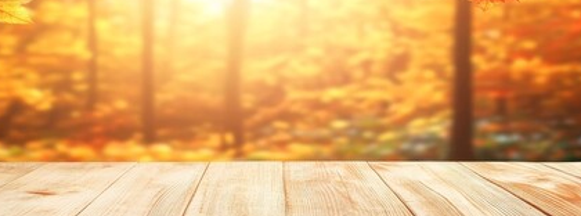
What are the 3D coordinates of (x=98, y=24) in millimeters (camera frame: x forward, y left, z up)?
(9986, 2585, 1129)

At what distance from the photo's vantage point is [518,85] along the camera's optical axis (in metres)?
8.32

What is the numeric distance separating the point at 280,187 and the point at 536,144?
6.72 metres

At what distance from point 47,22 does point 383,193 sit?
8.96 m

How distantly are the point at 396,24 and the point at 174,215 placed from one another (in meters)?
8.14

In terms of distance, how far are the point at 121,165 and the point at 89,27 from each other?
27.4 feet

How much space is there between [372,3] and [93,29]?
374 cm

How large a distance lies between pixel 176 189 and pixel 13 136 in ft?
28.7

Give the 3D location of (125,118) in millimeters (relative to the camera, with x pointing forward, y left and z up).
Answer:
(10020, 2242, -141)

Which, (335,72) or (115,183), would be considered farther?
(335,72)

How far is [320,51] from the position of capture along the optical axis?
33.9ft

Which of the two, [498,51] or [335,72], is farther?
[335,72]

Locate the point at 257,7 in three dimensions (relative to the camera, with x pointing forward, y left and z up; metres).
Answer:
(11.15, 0.49, 1.50)

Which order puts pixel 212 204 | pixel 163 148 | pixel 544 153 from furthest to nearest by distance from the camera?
pixel 163 148 → pixel 544 153 → pixel 212 204

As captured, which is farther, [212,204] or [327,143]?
[327,143]

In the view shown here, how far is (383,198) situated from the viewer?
1471 mm

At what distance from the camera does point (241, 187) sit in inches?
62.8

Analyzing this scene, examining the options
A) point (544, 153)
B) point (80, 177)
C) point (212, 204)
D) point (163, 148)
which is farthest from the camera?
point (163, 148)

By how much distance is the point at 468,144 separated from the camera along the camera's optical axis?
608cm

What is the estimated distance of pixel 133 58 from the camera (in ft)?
35.1

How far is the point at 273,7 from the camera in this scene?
36.1ft

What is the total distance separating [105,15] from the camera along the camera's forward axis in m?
10.0

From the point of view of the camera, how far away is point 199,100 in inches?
413
